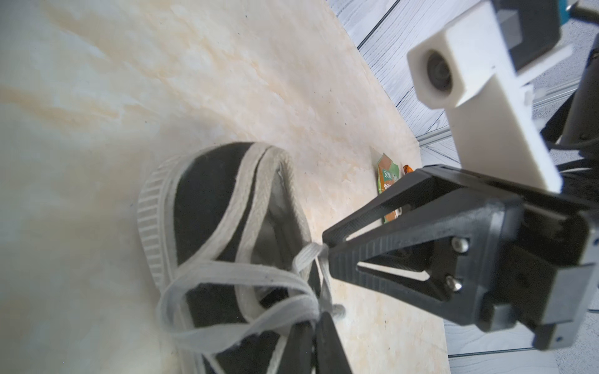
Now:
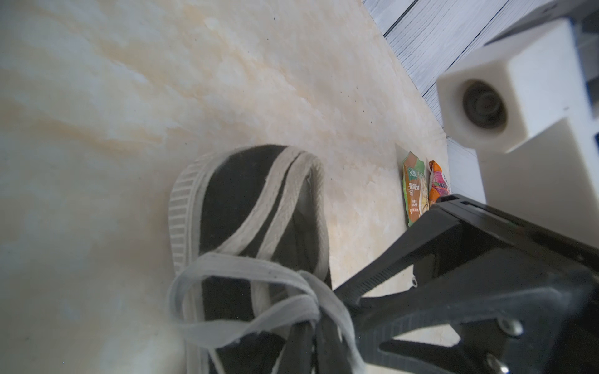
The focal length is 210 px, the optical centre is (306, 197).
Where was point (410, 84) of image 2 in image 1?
[384, 94]
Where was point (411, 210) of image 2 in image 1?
hidden
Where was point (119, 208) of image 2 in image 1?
[62, 180]
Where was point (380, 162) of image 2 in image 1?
[355, 162]
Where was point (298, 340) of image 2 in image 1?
on the gripper
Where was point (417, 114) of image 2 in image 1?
[391, 122]
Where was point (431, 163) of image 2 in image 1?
[405, 167]
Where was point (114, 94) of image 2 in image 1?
[64, 62]
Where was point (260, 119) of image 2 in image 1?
[230, 107]
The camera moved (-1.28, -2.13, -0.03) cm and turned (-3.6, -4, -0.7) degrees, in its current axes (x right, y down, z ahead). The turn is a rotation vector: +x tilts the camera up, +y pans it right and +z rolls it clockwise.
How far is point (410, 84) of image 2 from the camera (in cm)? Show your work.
Same point in image 1: (384, 94)
Lens distortion: small, but non-square pixels can throw off triangulation
Depth ≈ 49.5 cm
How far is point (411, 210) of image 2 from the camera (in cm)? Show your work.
Same point in image 1: hidden, so can't triangulate
Depth ≈ 36.5 cm
